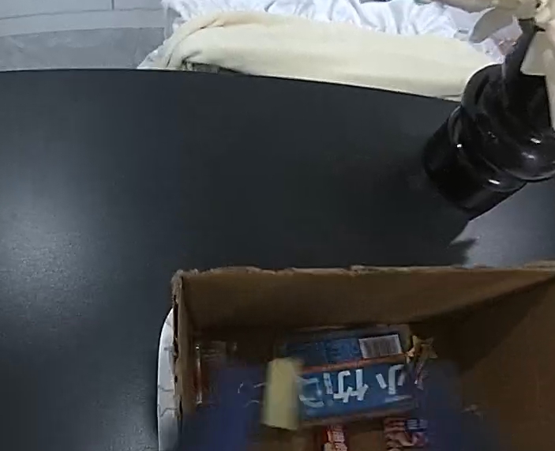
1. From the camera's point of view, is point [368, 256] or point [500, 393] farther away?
point [368, 256]
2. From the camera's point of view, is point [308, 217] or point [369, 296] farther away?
point [308, 217]
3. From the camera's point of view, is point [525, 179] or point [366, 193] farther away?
point [366, 193]
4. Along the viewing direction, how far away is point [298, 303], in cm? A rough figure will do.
23cm
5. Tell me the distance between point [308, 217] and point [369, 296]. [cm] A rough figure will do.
12cm
